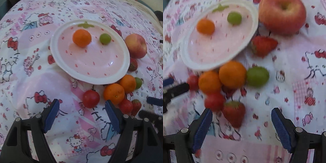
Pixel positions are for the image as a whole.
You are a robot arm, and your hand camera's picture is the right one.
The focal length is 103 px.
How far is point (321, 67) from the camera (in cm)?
10.7
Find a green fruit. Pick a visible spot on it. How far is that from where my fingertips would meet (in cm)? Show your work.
Where the fingertips would meet: pixel (242, 111), depth ≈ 12.9 cm
Green fruit: pixel (257, 75), depth ≈ 13.7 cm
Forward = object depth - fingertip depth = 13.7 - 12.9 = 0.8 cm
Right of the fingertips ≈ 2.1 cm
Down from the fingertips ≈ -4.6 cm
Distance = √(forward² + right² + down²) = √(0.8² + 2.1² + (-4.6)²) = 5.1 cm
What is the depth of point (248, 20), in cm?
18.5
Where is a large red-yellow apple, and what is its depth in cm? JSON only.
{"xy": [282, 12], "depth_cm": 11.3}
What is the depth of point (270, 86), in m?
0.145
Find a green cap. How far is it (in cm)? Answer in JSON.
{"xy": [234, 104], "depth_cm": 13.7}
